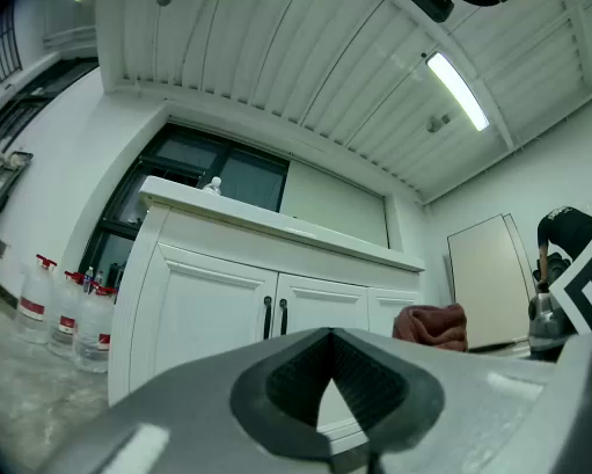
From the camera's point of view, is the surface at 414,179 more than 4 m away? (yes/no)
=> No
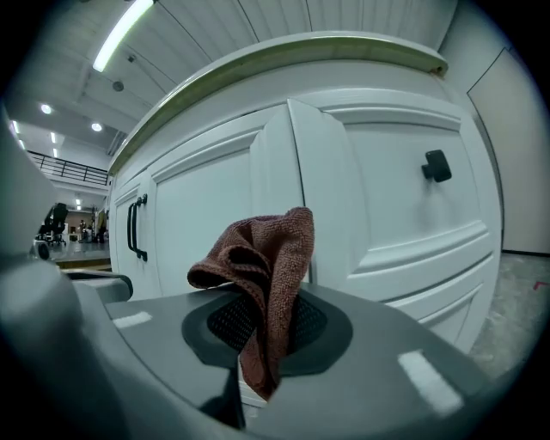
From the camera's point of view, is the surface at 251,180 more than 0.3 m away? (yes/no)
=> No
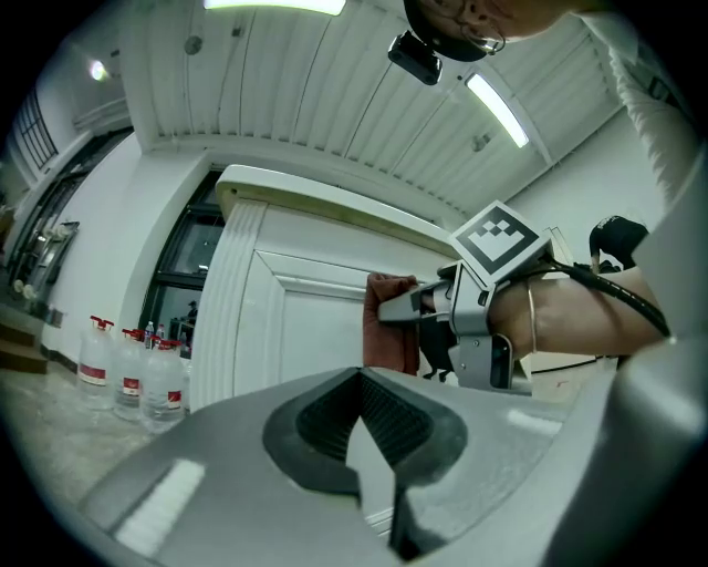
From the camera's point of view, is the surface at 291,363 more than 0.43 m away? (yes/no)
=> No
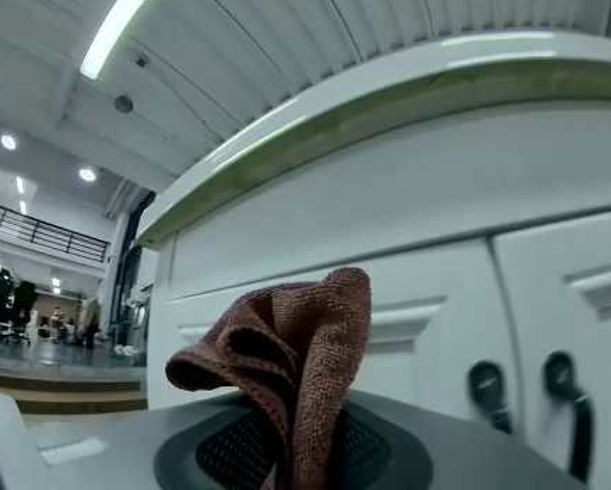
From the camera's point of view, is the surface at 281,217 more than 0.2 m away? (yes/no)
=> No
